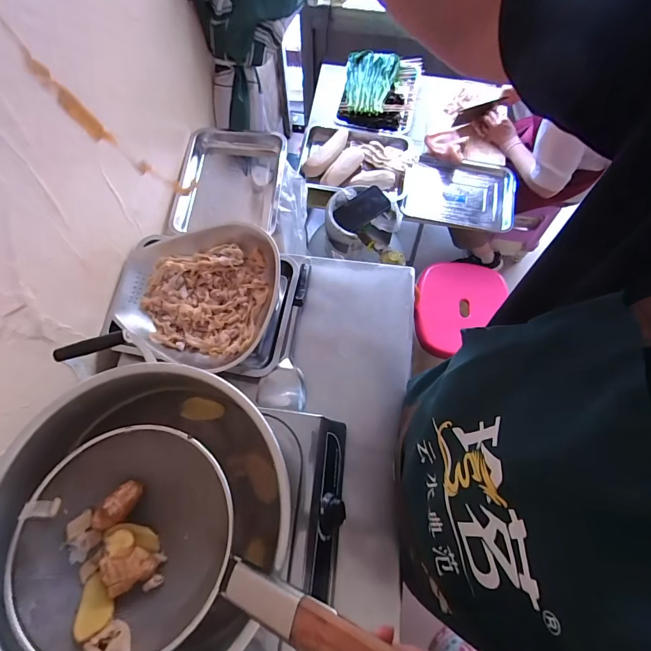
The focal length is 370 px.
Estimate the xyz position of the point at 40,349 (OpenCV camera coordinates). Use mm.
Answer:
(-435, 37, 561)

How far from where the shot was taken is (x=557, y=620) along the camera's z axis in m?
0.229

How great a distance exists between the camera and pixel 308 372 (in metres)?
0.778

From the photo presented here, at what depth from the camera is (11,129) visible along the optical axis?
1.593 ft

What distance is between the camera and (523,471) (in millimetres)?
258

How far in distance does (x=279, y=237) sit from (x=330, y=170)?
0.312m

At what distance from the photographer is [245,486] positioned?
50.2cm

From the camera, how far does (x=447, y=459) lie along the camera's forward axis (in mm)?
345

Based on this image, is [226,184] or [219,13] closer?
[219,13]

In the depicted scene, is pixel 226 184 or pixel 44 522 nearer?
pixel 44 522

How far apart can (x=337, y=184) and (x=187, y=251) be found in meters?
0.570

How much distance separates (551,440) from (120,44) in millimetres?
1011

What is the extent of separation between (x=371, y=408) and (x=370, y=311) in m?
0.211

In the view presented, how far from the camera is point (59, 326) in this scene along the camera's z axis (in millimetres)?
602

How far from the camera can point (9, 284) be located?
0.519 m

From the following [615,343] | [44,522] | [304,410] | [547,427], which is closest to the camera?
[615,343]

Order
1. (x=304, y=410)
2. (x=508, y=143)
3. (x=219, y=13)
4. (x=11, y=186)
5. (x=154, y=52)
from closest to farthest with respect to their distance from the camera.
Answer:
1. (x=11, y=186)
2. (x=304, y=410)
3. (x=154, y=52)
4. (x=219, y=13)
5. (x=508, y=143)

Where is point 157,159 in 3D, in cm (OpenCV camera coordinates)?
(-44.7, -44.0, 97.6)

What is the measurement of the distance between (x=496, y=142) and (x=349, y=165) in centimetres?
54.4

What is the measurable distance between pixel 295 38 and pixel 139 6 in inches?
50.93

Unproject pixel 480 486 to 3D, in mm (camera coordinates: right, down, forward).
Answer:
(122, 127, 289)

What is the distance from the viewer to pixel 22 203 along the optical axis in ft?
1.684
